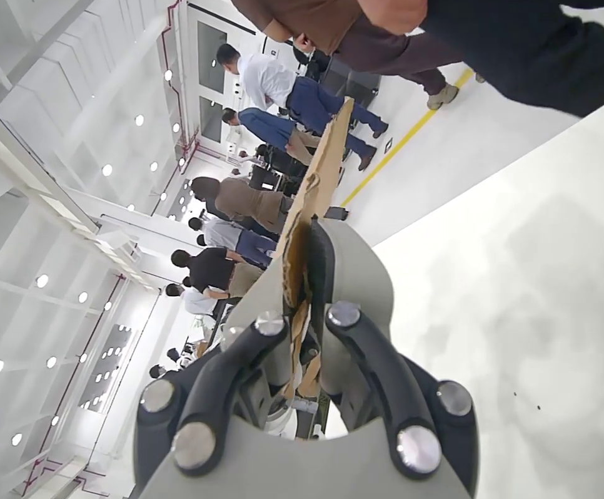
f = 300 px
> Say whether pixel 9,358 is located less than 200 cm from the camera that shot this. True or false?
False
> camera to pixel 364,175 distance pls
299.2 cm
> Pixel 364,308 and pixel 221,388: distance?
4.7 cm
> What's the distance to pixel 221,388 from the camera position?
7.1 cm
